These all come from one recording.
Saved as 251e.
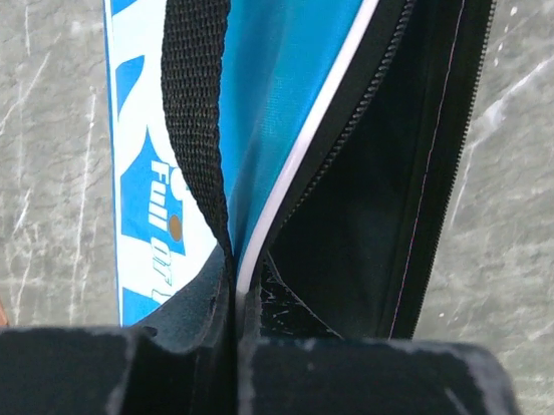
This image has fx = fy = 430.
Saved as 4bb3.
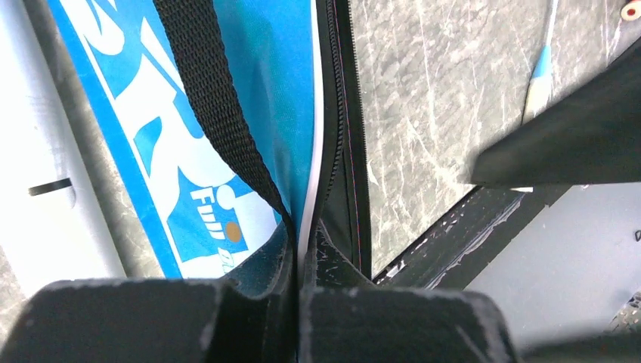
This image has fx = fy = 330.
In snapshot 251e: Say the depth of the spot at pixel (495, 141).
~11.1 inches.

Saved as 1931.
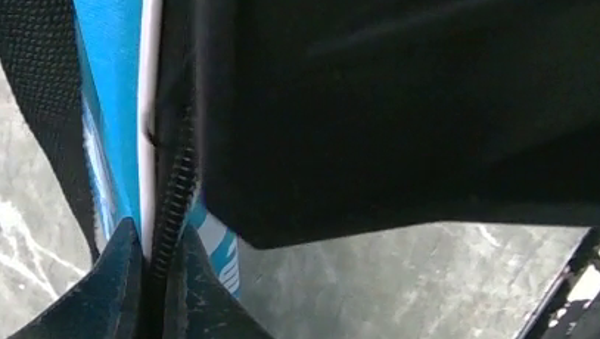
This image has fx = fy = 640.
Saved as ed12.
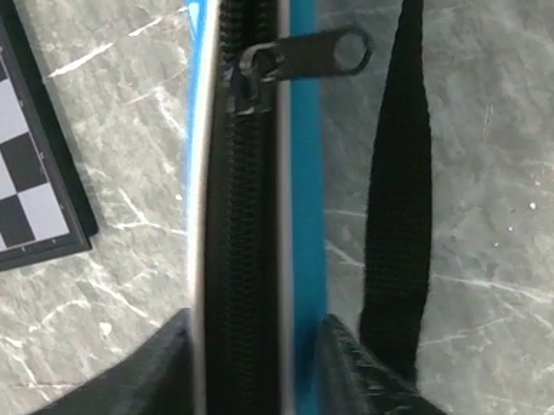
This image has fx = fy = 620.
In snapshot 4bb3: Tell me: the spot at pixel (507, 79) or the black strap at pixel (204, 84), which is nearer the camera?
The black strap at pixel (204, 84).

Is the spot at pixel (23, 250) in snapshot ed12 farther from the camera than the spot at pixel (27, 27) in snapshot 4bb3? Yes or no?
Yes.

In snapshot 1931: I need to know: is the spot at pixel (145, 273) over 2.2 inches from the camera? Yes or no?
Yes.

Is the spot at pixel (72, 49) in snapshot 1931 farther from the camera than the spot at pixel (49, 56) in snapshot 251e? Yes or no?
No.

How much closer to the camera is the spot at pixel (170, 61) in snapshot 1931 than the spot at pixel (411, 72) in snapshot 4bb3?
11.6 inches.

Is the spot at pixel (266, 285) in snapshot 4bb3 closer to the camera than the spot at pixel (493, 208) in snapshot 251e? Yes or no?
Yes.

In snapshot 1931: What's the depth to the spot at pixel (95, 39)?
~4.3 inches.

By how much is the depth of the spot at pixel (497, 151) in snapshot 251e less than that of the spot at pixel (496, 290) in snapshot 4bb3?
9.3 inches.

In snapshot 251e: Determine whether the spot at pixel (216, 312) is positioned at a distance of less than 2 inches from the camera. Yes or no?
No.

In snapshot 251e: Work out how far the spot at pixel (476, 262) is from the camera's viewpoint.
~12.3 inches.

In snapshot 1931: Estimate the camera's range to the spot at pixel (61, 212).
~12.2 inches.

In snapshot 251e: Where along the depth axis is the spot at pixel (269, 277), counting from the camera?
~4.3 inches.

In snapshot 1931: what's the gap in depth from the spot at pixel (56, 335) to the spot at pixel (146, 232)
~1.3 inches.

